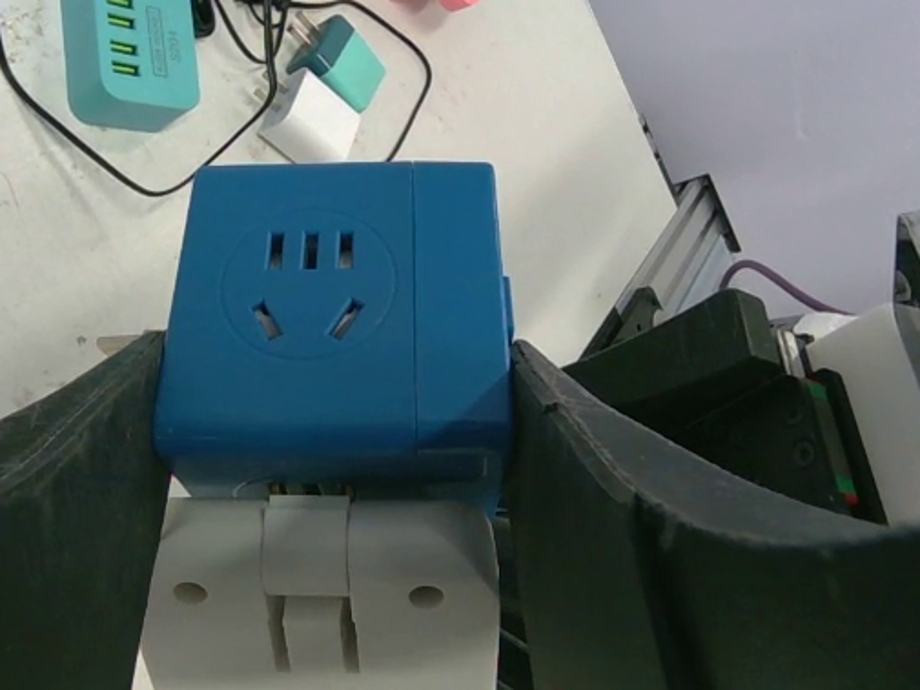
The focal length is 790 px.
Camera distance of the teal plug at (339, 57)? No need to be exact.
Around 44cm.

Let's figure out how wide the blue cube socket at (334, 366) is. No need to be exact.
Around 6cm.

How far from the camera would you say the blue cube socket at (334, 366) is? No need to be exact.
Around 13cm.

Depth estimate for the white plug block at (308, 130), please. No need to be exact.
Around 41cm.

